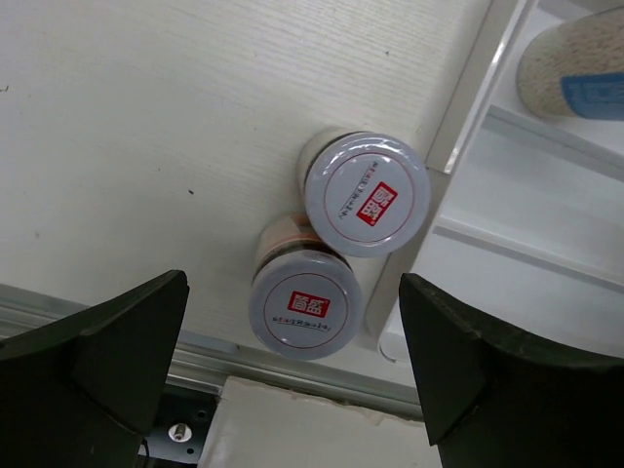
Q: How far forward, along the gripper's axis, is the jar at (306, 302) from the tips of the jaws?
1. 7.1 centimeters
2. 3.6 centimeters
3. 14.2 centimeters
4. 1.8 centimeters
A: 4. 1.8 centimeters
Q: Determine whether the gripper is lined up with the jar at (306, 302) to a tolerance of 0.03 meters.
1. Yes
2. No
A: 2. No
